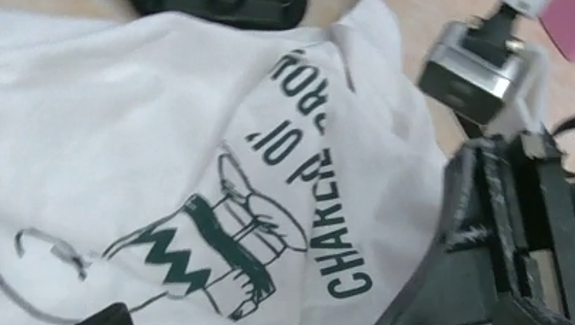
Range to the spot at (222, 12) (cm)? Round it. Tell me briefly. The spot at (222, 12) is at a depth of 45 cm.
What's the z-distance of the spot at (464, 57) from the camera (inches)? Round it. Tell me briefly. The camera is separated from the spot at (464, 57) by 11 in.
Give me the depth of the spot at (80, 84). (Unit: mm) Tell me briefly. Looking through the camera, the spot at (80, 84) is about 359 mm away.
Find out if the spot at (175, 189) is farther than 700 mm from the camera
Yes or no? no
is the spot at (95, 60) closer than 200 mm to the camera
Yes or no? no
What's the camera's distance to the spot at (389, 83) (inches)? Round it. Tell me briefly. The spot at (389, 83) is at a depth of 19 in.
